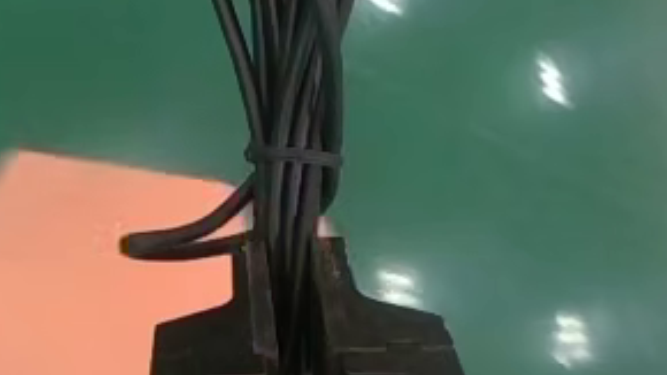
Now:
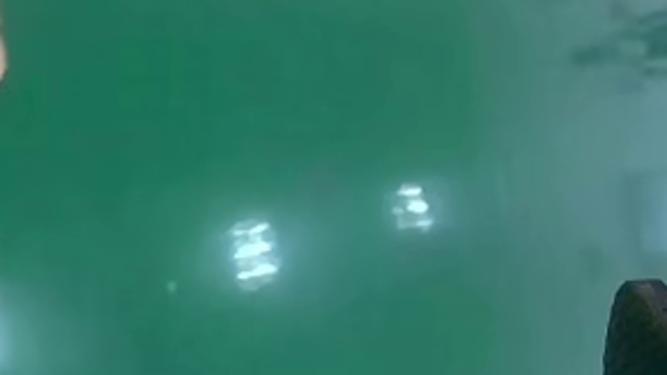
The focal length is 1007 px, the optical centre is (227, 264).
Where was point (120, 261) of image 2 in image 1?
out of view
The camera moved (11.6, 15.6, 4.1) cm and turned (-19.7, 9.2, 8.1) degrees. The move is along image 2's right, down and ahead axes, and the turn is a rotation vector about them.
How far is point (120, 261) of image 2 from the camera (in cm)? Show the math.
Same point in image 1: out of view, so can't triangulate
Depth ≈ 59.0 cm
